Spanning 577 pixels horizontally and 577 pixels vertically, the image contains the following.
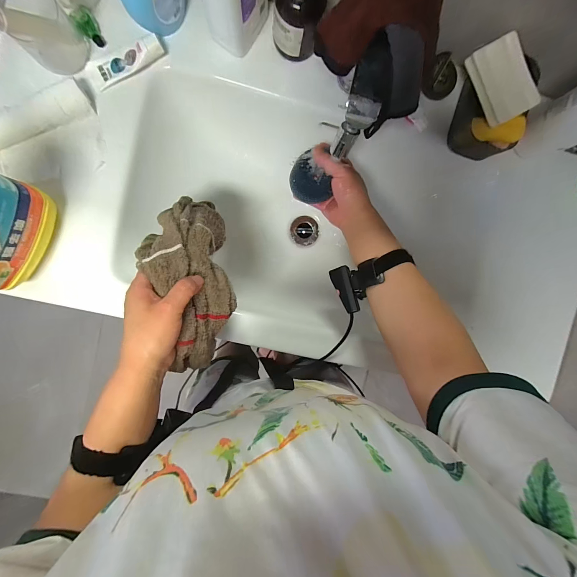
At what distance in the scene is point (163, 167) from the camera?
0.487 meters

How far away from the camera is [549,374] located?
1.811 feet

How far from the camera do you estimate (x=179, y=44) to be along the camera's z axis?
43.6 cm

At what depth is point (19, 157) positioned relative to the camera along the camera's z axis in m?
0.422

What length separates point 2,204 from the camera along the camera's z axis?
32.9 centimetres

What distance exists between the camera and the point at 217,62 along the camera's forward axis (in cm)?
45.4

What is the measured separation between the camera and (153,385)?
0.983 feet

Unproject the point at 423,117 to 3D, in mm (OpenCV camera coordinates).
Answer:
(221, -279, 475)

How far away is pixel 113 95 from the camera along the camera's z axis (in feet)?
1.417

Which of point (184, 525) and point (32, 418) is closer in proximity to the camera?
point (184, 525)

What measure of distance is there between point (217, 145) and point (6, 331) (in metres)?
1.429

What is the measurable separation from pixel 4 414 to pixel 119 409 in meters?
1.616

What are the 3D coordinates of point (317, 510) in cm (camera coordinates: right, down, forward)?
(1.7, 13.3, 17.4)

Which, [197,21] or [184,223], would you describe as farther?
[197,21]

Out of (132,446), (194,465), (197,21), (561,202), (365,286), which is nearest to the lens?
(194,465)

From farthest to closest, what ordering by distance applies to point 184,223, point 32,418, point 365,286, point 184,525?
point 32,418 > point 365,286 > point 184,223 > point 184,525

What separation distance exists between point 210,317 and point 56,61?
43.6 cm

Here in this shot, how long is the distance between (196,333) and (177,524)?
7.78 inches

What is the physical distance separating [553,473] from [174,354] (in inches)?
13.04

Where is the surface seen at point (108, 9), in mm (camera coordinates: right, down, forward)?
(-260, -404, 421)

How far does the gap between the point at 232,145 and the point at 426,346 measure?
0.461m

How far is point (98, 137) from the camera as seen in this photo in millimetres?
434

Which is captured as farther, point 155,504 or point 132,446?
point 132,446
